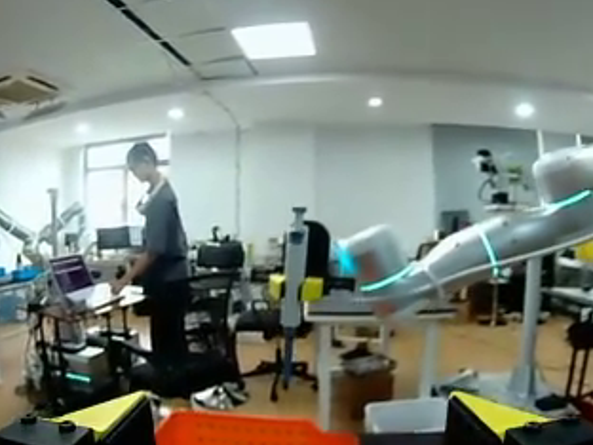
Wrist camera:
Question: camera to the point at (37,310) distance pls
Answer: About 1.70 m

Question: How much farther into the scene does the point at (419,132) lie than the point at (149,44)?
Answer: About 2.33 m

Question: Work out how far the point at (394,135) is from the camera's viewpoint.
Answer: About 5.26 m

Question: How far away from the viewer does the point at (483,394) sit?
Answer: About 2.08 m

